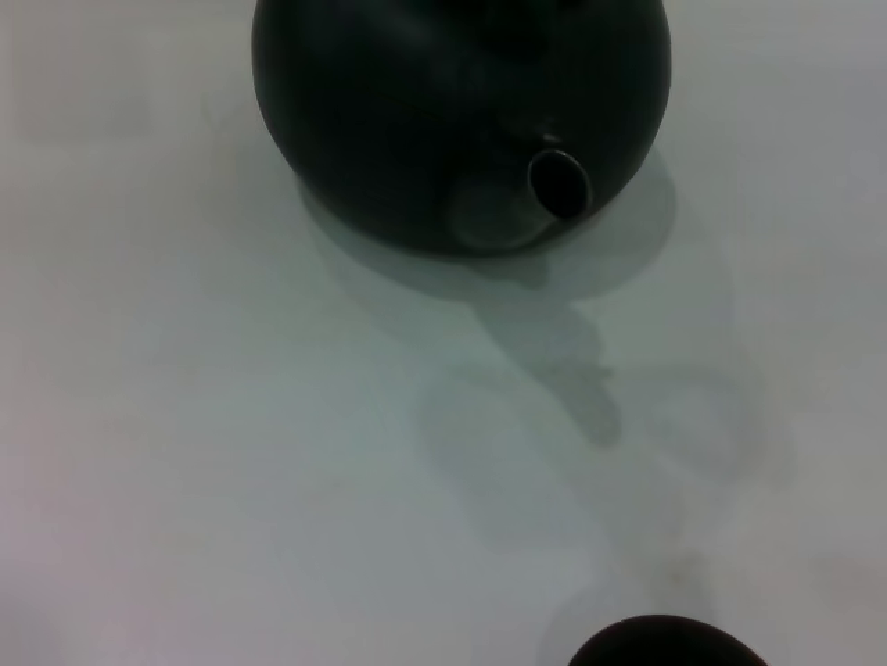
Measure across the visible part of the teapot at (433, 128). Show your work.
Physical span ≈ 11.6 cm
Edges: (269, 128), (657, 128)
Span in the image = 657 − 269 = 388 px
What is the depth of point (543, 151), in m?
0.182
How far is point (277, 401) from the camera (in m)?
0.239
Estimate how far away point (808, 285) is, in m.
0.292
